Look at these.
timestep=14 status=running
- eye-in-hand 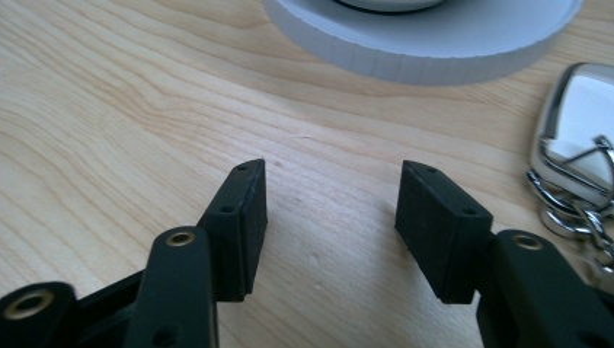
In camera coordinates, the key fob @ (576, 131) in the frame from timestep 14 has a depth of 10.8 cm.
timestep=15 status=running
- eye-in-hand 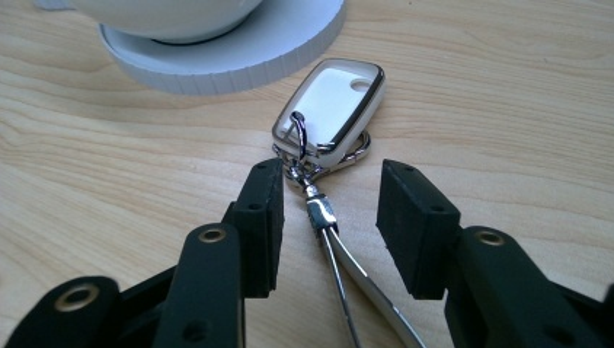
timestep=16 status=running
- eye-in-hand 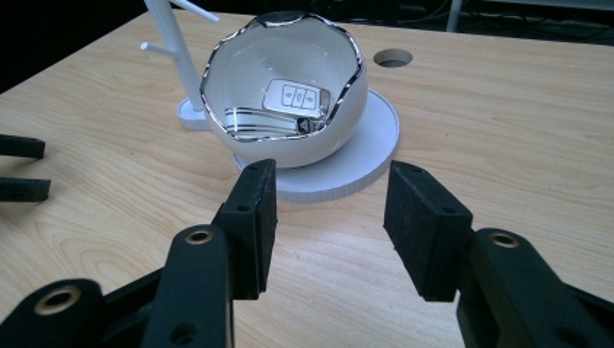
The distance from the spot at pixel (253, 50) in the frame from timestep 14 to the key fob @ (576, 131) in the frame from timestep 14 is 13.5 cm.
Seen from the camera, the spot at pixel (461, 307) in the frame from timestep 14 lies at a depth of 9.5 cm.
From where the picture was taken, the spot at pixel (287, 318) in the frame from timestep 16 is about 21.1 cm away.
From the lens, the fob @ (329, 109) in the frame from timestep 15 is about 15.0 cm away.
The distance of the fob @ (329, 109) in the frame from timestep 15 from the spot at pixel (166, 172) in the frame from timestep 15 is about 8.6 cm.
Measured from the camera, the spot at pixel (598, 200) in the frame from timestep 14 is 9.6 cm away.
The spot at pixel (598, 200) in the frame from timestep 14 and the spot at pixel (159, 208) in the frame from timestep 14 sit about 14.1 cm from each other.
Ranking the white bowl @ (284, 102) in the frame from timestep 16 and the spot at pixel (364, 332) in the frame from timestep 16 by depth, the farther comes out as the white bowl @ (284, 102) in the frame from timestep 16.
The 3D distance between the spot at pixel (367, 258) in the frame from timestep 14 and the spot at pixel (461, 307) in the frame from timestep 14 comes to 3.1 cm.
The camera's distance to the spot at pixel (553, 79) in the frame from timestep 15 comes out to 17.6 cm.
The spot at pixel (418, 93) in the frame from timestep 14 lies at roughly 13.8 cm from the camera.
